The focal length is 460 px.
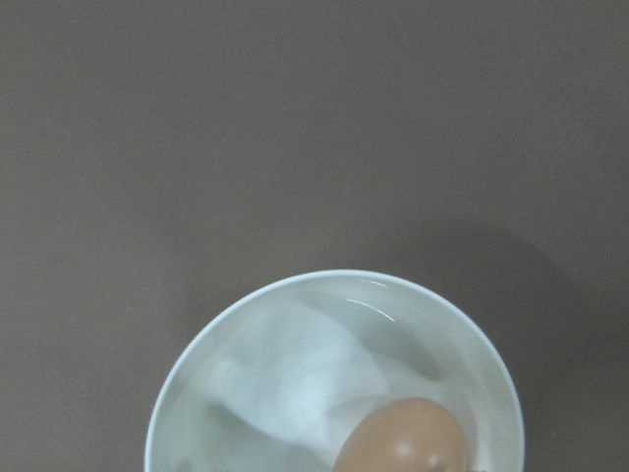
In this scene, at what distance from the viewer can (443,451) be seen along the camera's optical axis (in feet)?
0.497

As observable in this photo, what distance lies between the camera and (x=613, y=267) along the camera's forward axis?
0.188 metres

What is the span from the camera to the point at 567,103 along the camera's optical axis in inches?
7.23

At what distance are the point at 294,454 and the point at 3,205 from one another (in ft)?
0.478

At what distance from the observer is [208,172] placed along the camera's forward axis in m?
0.176

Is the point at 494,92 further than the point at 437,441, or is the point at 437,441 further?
the point at 494,92

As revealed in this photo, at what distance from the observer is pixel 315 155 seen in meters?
0.178

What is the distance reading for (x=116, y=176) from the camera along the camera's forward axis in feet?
0.570

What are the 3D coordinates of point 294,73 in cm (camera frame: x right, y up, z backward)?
(-0.8, 6.4, -17.6)

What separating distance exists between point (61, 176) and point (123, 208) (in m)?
0.026

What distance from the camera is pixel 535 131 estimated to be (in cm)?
18.3

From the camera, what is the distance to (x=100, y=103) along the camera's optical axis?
172mm

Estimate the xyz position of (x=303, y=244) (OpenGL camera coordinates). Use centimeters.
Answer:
(-0.5, -0.2, -18.0)

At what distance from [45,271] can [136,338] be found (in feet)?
0.139

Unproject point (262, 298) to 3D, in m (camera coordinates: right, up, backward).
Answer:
(-0.016, -0.019, -0.143)

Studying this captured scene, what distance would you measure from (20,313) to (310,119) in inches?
5.25

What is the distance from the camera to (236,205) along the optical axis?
0.177 m

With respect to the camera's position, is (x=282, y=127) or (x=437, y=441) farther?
(x=282, y=127)

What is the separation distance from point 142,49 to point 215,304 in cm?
10.1

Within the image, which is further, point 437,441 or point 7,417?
point 7,417

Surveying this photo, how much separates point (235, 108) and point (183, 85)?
0.021 meters
